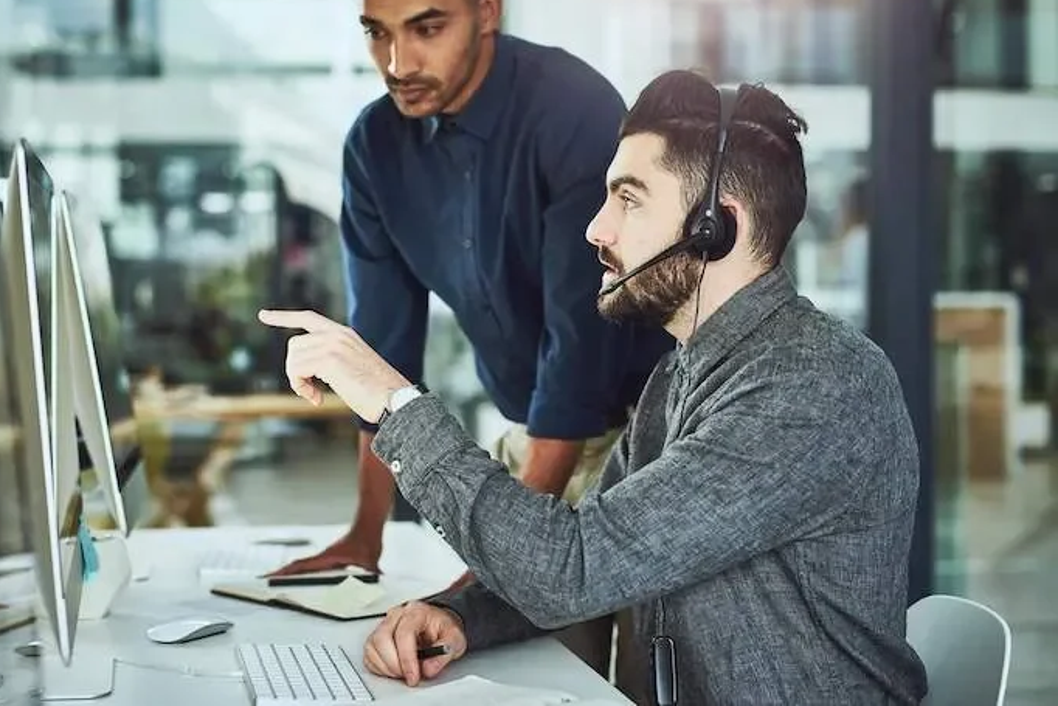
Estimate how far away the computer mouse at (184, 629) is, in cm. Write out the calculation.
Opposite edges: (147, 638), (231, 622)
True size ≈ 10.1 cm
Size in the image = √((231 - 147)² + (638 - 622)²) = 86 px
Focal length ≈ 1500 px
Depth = focal length · true size / size in the image = 1500 · 10.1 / 86 = 176.2 cm
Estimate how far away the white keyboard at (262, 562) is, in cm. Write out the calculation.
Opposite edges: (199, 562), (313, 549)
True size ≈ 17.1 cm
Size in the image = √((313 - 199)² + (562 - 549)²) = 115 px
Depth = focal length · true size / size in the image = 1500 · 17.1 / 115 = 223.0 cm
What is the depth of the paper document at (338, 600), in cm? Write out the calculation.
Opposite edges: (210, 589), (440, 589)
True size ≈ 29.8 cm
Size in the image = 440 - 210 = 230 px
Depth = focal length · true size / size in the image = 1500 · 29.8 / 230 = 194.3 cm
